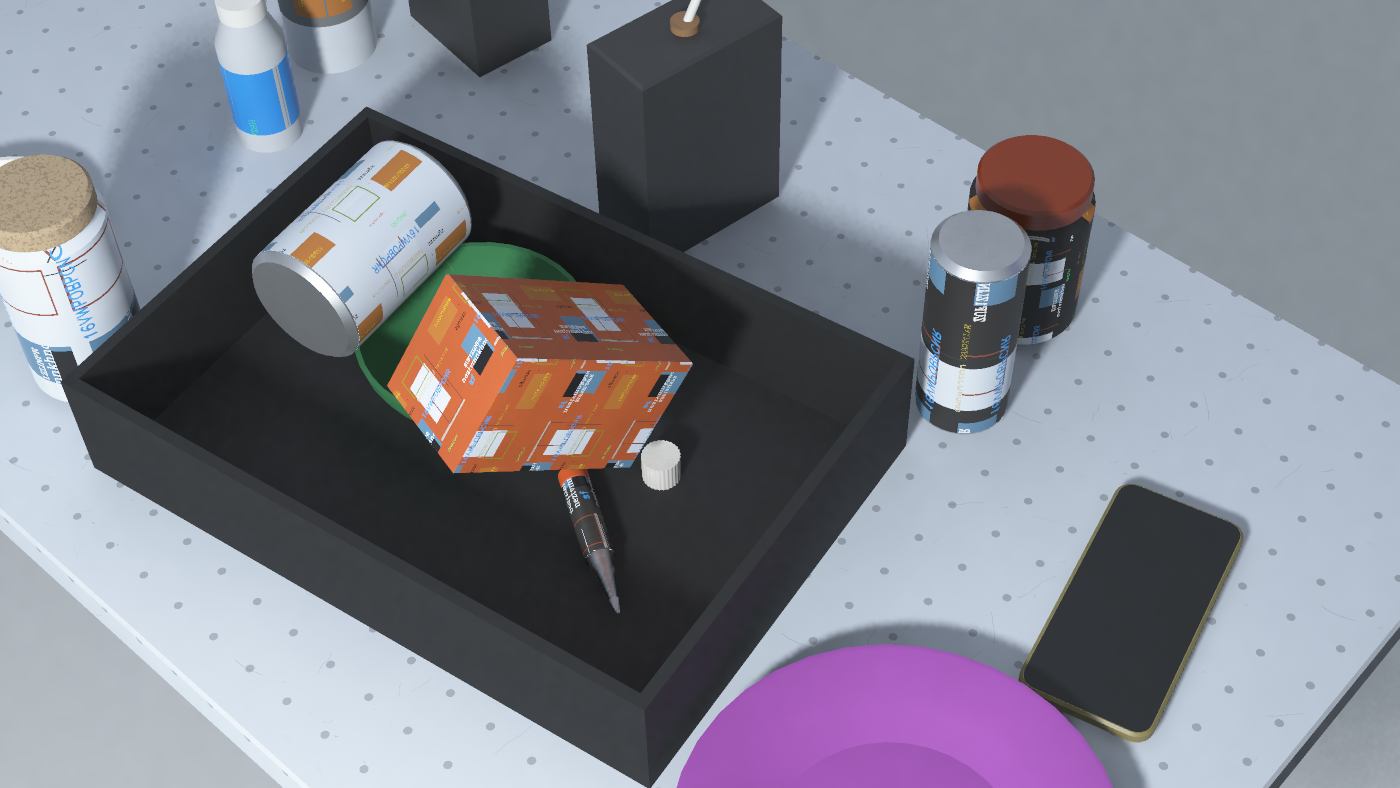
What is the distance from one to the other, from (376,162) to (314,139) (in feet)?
0.69

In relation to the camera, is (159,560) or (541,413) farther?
(159,560)

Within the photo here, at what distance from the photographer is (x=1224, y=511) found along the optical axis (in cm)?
111.8

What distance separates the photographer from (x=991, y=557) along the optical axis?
3.611ft

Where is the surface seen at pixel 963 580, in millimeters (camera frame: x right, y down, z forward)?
(142, 100, 1091)

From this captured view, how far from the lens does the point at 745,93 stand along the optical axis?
119.1cm

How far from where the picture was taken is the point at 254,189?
129.4 cm

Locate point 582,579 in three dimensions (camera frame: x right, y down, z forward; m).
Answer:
(-0.063, 0.100, 1.092)

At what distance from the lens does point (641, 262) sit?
1.17 metres

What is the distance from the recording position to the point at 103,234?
1107 mm

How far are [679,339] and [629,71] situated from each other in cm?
16.2

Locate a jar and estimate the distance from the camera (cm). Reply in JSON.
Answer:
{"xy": [1049, 218], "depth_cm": 111.6}

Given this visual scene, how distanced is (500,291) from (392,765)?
245mm

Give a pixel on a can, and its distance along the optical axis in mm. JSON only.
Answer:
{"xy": [971, 320], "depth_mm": 1077}

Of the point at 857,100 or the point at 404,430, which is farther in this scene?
the point at 857,100

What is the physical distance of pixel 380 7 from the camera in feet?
4.62

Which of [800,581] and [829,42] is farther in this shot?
[829,42]

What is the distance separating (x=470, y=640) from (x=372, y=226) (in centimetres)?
24.0

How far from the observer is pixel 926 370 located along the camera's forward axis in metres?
1.13
